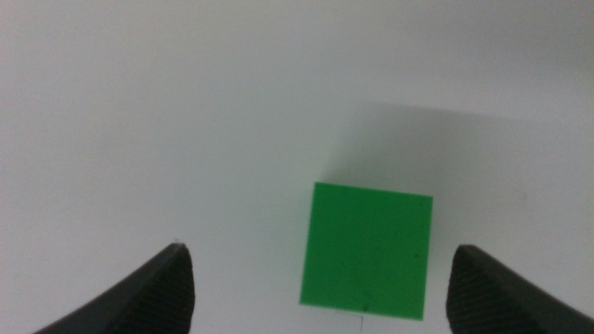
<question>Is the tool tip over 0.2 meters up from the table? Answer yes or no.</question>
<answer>No.</answer>
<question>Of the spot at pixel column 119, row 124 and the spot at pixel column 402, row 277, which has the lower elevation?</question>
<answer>The spot at pixel column 119, row 124.</answer>
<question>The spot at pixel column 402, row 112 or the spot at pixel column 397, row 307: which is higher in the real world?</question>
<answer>The spot at pixel column 397, row 307.</answer>
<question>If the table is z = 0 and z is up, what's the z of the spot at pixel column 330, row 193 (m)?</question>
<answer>0.043 meters.</answer>
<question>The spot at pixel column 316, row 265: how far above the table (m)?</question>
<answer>0.047 meters.</answer>
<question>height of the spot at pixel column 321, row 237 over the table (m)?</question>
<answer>0.046 meters.</answer>
